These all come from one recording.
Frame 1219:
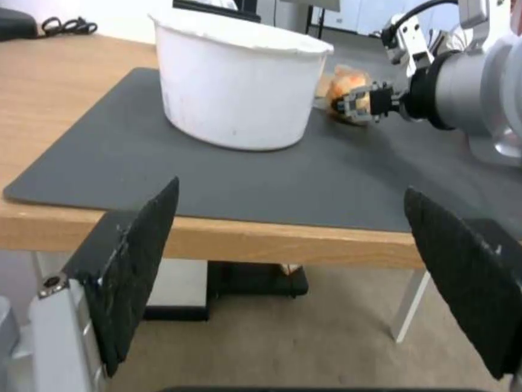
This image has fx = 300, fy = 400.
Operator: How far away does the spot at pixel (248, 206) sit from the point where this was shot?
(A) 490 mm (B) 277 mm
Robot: (B) 277 mm
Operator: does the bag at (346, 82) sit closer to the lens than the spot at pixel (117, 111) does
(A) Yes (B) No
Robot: (B) No
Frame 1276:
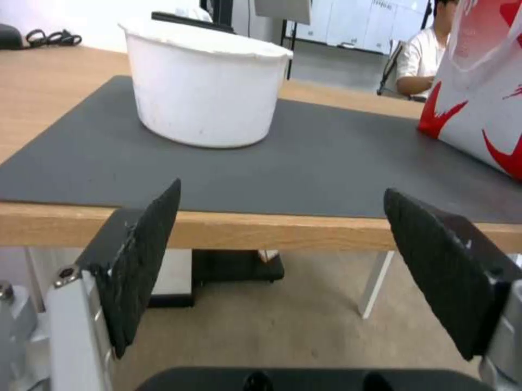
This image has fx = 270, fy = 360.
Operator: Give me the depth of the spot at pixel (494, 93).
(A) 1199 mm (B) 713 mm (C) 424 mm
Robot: (C) 424 mm
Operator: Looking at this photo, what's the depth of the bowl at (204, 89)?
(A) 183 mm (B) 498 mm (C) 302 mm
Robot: (C) 302 mm
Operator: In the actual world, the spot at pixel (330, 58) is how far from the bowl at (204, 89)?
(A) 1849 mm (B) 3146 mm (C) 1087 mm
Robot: (B) 3146 mm
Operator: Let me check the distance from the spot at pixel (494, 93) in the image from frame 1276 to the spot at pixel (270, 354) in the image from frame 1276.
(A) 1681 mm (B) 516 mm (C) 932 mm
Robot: (C) 932 mm
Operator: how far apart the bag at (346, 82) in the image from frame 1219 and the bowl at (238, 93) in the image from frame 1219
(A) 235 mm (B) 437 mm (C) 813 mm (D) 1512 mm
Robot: (A) 235 mm
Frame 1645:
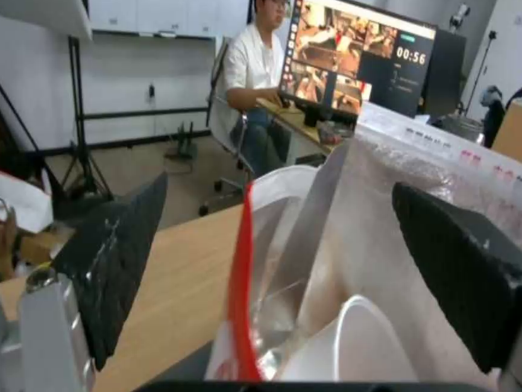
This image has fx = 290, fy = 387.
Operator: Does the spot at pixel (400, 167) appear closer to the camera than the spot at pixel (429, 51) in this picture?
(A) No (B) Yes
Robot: (B) Yes
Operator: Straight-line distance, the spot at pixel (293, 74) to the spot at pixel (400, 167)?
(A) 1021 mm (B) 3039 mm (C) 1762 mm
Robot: (A) 1021 mm
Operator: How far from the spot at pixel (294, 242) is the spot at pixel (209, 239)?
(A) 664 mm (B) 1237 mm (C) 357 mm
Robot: (C) 357 mm
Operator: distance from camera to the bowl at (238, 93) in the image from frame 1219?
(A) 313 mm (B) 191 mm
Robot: (A) 313 mm
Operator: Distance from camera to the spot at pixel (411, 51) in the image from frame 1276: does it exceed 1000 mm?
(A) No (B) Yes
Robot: (B) Yes
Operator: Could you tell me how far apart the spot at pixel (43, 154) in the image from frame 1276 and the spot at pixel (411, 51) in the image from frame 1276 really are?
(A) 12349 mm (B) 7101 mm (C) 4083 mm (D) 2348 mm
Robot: (D) 2348 mm
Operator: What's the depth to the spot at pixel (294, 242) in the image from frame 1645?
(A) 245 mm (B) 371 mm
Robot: (B) 371 mm
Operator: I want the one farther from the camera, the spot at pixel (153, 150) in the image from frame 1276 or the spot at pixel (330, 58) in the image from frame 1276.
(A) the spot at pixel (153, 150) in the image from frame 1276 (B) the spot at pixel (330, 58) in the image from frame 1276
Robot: (B) the spot at pixel (330, 58) in the image from frame 1276
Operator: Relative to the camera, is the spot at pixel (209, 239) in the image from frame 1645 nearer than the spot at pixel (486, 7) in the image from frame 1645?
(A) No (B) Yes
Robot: (B) Yes
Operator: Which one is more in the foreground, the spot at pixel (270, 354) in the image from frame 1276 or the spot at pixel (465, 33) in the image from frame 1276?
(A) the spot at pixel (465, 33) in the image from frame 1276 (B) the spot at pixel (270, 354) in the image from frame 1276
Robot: (A) the spot at pixel (465, 33) in the image from frame 1276
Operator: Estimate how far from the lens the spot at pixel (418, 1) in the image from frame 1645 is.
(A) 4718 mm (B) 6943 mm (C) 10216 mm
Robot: (A) 4718 mm
